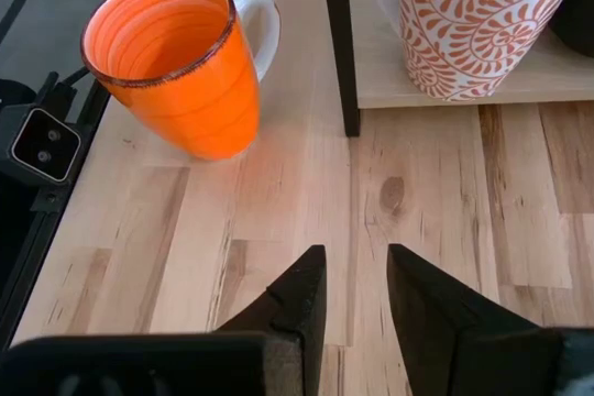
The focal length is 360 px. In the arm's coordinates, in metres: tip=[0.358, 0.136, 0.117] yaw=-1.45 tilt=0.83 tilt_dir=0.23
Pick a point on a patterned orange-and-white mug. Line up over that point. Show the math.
Patterned orange-and-white mug: pixel (469, 37)
Spot straight below the gripper: (367, 320)
Gap right in the picture ≈ 0.057 m
Gap up in the picture ≈ 0.115 m
Picture right, in the arm's axes = (cos(yaw), sin(yaw)) = (cos(-1.45), sin(-1.45)) = (0.121, -0.993)
Picture up, in the arm's axes = (-sin(yaw), cos(yaw)) = (0.993, 0.121)
Move = gap right * picture right + gap up * picture up = 0.057 * (0.121, -0.993) + 0.115 * (0.993, 0.121) = (0.121, -0.043) m
New position = tip + move = (0.358, 0.136) + (0.121, -0.043) = (0.479, 0.093) m
Distance to move = sqrt(0.121^2 + (-0.043)^2) = 0.128 m
Lined up before the move (within 0.02 m)? 0.128 >= 0.02, so no
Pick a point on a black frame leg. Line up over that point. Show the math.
Black frame leg: pixel (347, 91)
Spot straight below the gripper: (367, 320)
Gap right in the picture ≈ -0.005 m
Gap up in the picture ≈ 0.119 m
Picture right, in the arm's axes = (cos(yaw), sin(yaw)) = (cos(-1.45), sin(-1.45)) = (0.121, -0.993)
Picture up, in the arm's axes = (-sin(yaw), cos(yaw)) = (0.993, 0.121)
Move = gap right * picture right + gap up * picture up = -0.005 * (0.121, -0.993) + 0.119 * (0.993, 0.121) = (0.118, 0.019) m
New position = tip + move = (0.358, 0.136) + (0.118, 0.019) = (0.476, 0.155) m
Distance to move = sqrt(0.118^2 + 0.019^2) = 0.120 m
Lined up before the move (within 0.02 m)? 0.120 >= 0.02, so no
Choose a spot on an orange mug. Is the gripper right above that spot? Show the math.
Orange mug: pixel (168, 56)
Spot straight below the gripper: (367, 320)
Gap right in the picture ≈ -0.124 m
Gap up in the picture ≈ 0.163 m
Picture right, in the arm's axes = (cos(yaw), sin(yaw)) = (cos(-1.45), sin(-1.45)) = (0.121, -0.993)
Picture up, in the arm's axes = (-sin(yaw), cos(yaw)) = (0.993, 0.121)
Move = gap right * picture right + gap up * picture up = -0.124 * (0.121, -0.993) + 0.163 * (0.993, 0.121) = (0.147, 0.143) m
New position = tip + move = (0.358, 0.136) + (0.147, 0.143) = (0.505, 0.279) m
Distance to move = sqrt(0.147^2 + 0.143^2) = 0.205 m
Lined up (within 0.02 m)? 0.205 >= 0.02, so no
